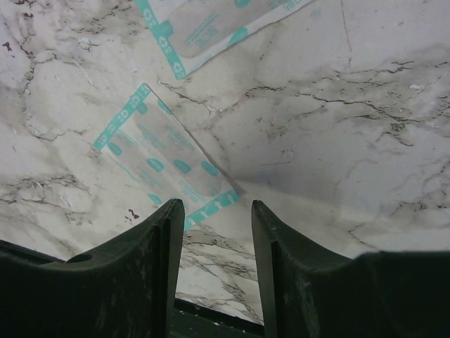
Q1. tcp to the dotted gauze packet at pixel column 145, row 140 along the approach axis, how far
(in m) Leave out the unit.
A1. 0.047

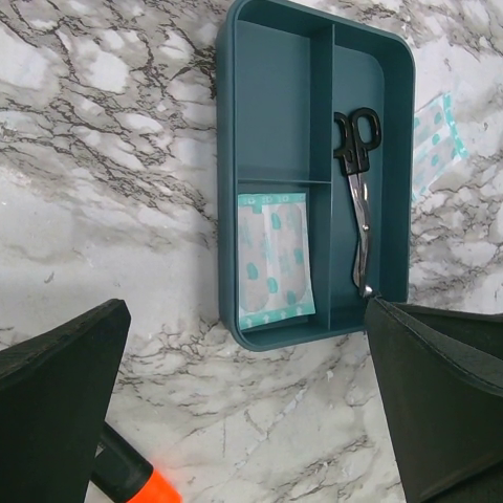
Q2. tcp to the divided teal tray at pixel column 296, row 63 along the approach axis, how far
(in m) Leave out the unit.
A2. 0.205

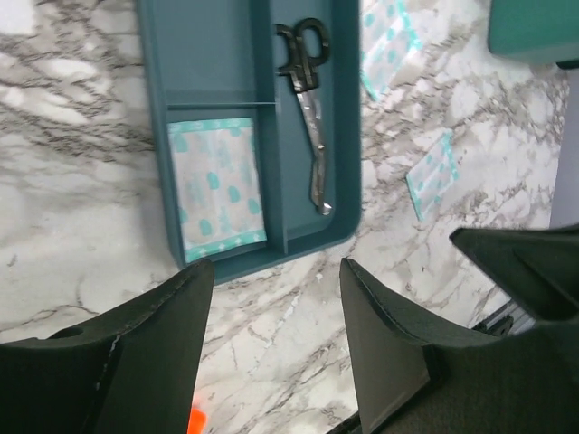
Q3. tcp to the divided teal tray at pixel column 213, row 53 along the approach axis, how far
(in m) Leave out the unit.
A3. 0.141

